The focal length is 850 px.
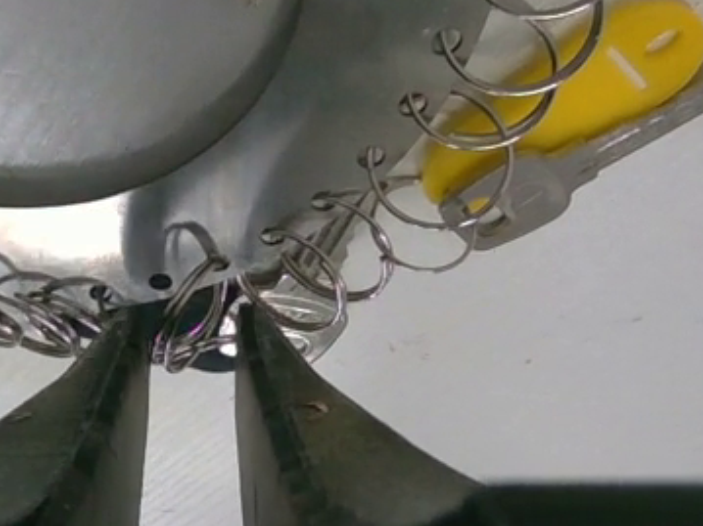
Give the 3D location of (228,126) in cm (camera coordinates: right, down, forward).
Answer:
(-2.0, -2.2, 13.1)

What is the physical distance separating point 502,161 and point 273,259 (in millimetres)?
42

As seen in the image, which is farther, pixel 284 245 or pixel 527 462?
pixel 527 462

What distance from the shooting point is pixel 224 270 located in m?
0.15

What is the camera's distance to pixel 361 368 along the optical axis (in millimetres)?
192

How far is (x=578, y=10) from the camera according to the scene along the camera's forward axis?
13.0 cm

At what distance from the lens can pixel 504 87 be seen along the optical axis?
133 mm

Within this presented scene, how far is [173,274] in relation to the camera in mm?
147

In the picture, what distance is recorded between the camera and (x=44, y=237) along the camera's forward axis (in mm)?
138

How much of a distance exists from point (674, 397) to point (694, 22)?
0.11 meters

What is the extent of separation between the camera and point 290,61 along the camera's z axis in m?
0.12

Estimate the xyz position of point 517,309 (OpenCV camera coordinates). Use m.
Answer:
(0.033, 0.009, 0.185)

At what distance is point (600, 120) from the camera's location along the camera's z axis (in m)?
0.15

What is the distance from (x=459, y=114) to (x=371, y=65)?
2.0 cm

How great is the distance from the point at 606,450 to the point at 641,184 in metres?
0.10

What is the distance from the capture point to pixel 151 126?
12.8cm

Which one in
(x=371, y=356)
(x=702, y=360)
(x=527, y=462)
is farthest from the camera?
(x=527, y=462)

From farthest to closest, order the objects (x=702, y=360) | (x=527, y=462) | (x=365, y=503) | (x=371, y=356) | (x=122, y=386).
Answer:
(x=527, y=462)
(x=702, y=360)
(x=371, y=356)
(x=122, y=386)
(x=365, y=503)

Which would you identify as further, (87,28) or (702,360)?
(702,360)

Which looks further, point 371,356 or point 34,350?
point 371,356

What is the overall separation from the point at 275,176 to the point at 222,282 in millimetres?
24

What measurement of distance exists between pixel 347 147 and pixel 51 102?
4.7 centimetres

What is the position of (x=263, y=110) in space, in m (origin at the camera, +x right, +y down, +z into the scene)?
(-0.014, -0.023, 0.128)
